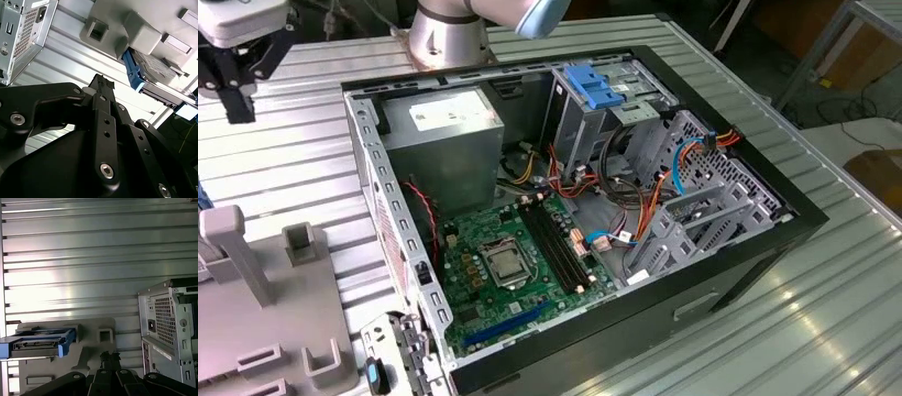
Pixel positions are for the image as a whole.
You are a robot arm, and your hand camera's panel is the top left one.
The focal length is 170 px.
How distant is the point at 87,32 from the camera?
0.295 m

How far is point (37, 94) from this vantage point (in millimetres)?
90

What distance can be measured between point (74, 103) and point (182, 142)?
1755 mm

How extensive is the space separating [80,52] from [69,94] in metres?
0.270

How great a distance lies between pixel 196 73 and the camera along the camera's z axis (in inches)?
15.03

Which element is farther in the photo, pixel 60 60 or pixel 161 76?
pixel 60 60

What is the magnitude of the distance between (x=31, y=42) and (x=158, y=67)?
22.2 centimetres

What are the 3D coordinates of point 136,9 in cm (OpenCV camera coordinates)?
(6.7, -15.8, 30.4)

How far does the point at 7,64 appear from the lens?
0.617 feet

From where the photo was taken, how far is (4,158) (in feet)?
0.210

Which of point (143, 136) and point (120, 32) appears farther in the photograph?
point (120, 32)

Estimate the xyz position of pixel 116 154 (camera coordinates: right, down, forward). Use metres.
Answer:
(0.008, 0.024, 0.075)

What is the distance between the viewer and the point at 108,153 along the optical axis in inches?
2.85

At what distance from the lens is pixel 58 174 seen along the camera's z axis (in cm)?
6.2

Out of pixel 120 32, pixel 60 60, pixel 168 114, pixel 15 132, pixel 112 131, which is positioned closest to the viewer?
pixel 15 132

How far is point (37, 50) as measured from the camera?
31.8 centimetres

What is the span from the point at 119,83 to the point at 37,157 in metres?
0.345
